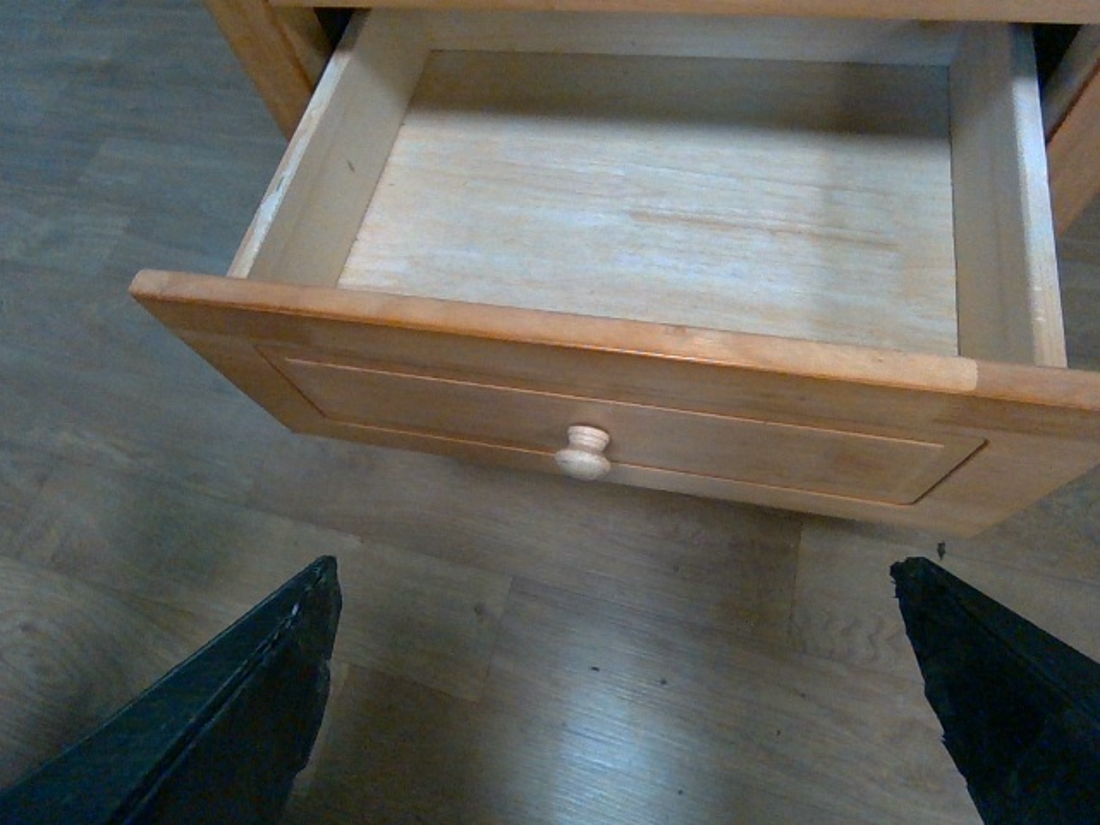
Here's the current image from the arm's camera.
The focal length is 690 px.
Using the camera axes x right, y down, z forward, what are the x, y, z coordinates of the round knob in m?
(0.015, 0.014, 0.292)
